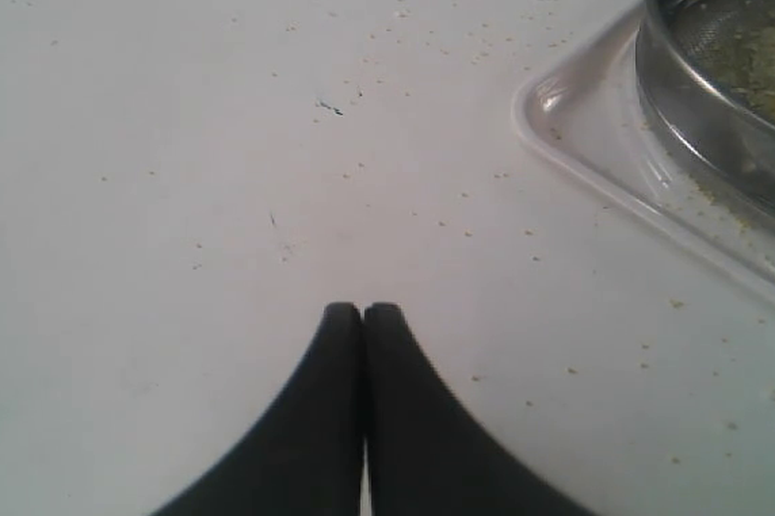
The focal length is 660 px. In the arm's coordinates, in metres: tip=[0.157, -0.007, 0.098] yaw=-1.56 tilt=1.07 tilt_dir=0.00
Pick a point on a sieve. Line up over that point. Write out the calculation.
Sieve: at (713, 31)
Where the gripper would land: (350, 513)
Error right in the picture: about 0.177 m
Error up in the picture: about 0.214 m
Picture right, in the arm's axes = (cos(yaw), sin(yaw)) = (cos(-1.56), sin(-1.56)) = (0.011, -1.000)
Picture up, in the arm's axes = (-sin(yaw), cos(yaw)) = (1.000, 0.011)
Move = error right * picture right + error up * picture up = 0.177 * (0.011, -1.000) + 0.214 * (1.000, 0.011) = (0.216, -0.175) m
New position = tip + move = (0.157, -0.007) + (0.216, -0.175) = (0.373, -0.182) m
Distance to move = sqrt(0.216^2 + (-0.175)^2) = 0.278 m
Lined up already (within 0.02 m)? 0.278 >= 0.02, so no
